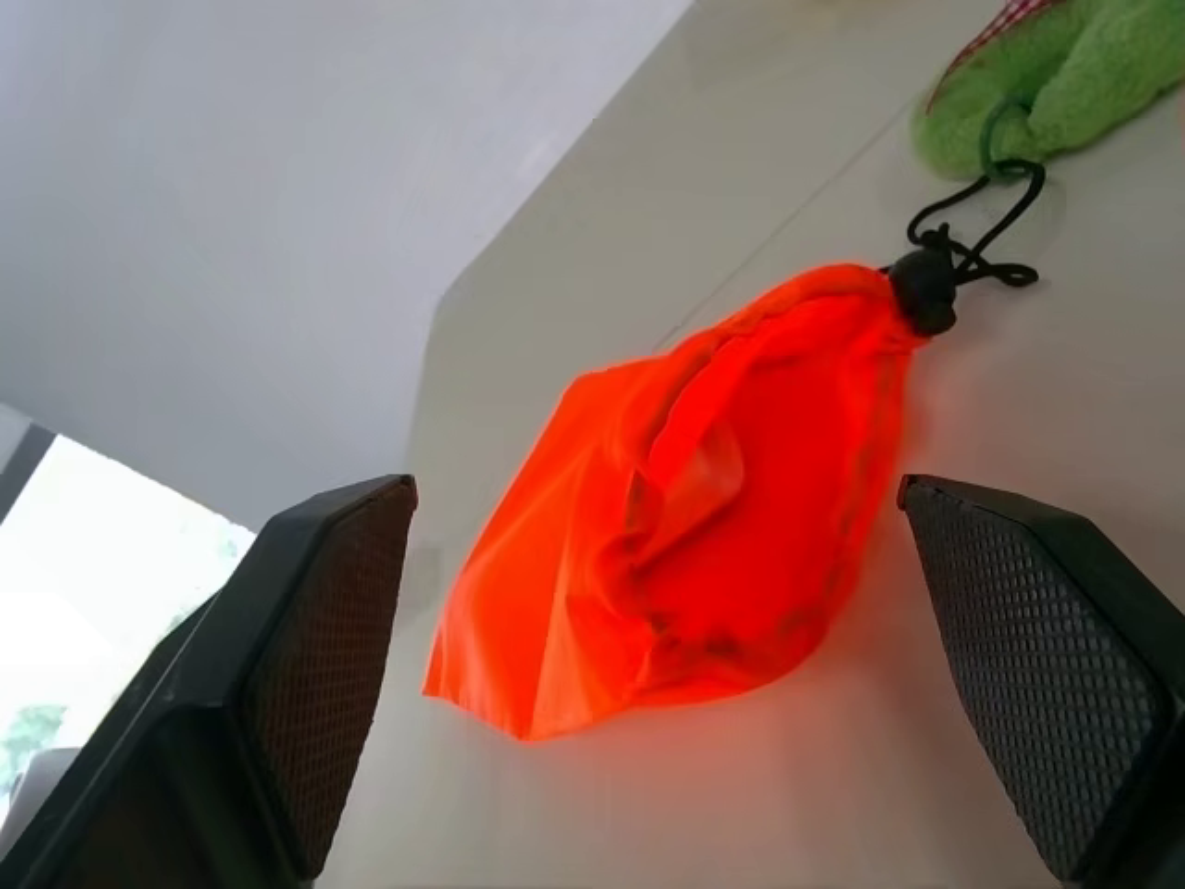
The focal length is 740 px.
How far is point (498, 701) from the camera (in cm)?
23.3
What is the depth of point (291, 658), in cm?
6.4
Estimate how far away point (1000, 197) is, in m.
0.206
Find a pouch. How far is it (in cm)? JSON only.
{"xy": [704, 502], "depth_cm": 16.6}
